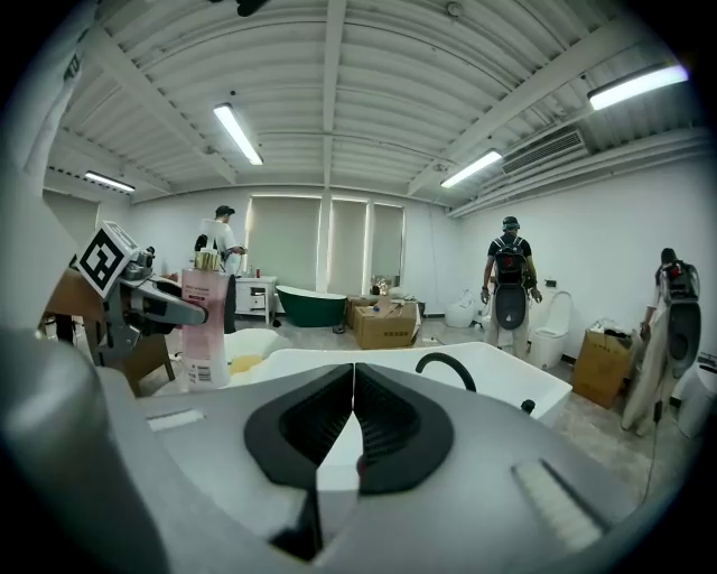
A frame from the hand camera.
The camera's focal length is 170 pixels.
How far apart, point to point, are the spot at pixel (247,178) and the spot at pixel (198,286)?
A: 3.65 m B: 7.25 m
Answer:
A
Tell me how far into the scene the spot at pixel (491,240) sits, measured from the camera.
A: 2.71 m B: 4.42 m C: 1.66 m
Answer:
A
I want the depth gap: how far behind the spot at pixel (465,313) is the spot at pixel (433,292)?
A: 0.99 m B: 0.69 m C: 1.43 m D: 2.06 m
Answer:
B
